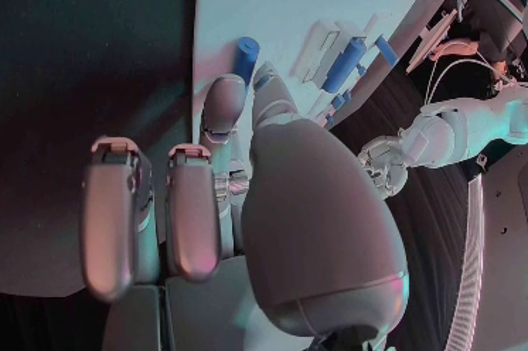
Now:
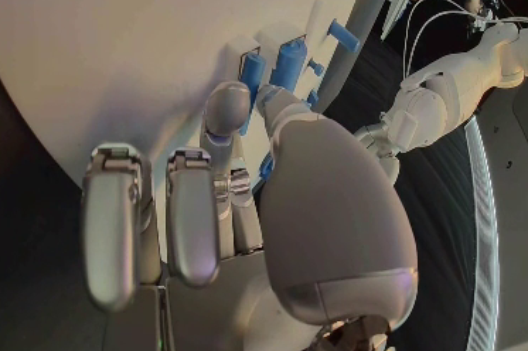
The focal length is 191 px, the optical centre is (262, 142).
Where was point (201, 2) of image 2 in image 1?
out of view
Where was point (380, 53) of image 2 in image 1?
[402, 85]
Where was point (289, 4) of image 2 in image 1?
[359, 10]
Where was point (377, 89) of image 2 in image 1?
[393, 118]
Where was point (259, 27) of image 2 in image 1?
[339, 18]
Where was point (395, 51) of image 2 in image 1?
[416, 88]
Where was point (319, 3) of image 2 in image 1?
[376, 17]
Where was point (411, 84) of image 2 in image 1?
[429, 111]
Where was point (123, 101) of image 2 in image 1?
[257, 22]
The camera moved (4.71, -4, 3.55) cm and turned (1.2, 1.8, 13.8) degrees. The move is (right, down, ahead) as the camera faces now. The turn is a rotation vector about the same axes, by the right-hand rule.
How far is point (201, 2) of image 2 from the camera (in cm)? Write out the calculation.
Same point in image 1: out of view, so can't triangulate
Depth by eye ~ 8.5 cm
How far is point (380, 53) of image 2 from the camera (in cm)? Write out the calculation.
Same point in image 1: (402, 85)
Lens distortion: too large to triangulate
Depth by eye ~ 176.4 cm
